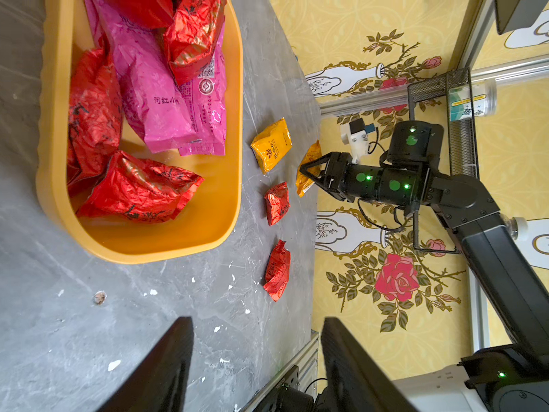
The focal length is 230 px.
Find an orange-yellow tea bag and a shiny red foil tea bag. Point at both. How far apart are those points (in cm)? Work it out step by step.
Orange-yellow tea bag: pixel (271, 143), depth ≈ 40.4 cm
Shiny red foil tea bag: pixel (278, 205), depth ≈ 42.4 cm
Difference in the image plane ≈ 10.2 cm
Depth difference = 42.4 - 40.4 = 2.0 cm
Straight-line distance = sqrt(difference in the image plane^2 + depth difference^2) = sqrt(10.2^2 + 2.0^2) = 10.4 cm
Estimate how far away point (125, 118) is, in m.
0.189
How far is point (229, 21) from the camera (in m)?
0.247
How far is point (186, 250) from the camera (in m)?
0.183
